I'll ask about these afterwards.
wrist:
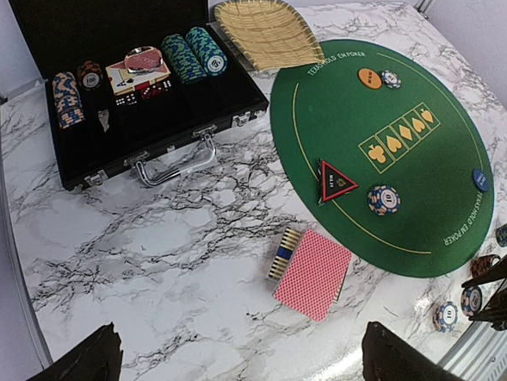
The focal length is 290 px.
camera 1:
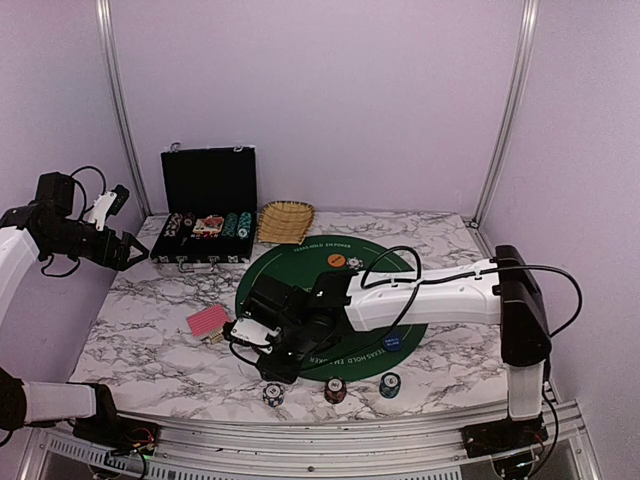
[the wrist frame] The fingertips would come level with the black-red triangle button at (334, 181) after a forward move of 29 centimetres.
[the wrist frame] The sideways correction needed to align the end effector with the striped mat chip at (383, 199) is 20 centimetres to the right.
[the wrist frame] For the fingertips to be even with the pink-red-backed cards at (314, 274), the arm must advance 18 centimetres.
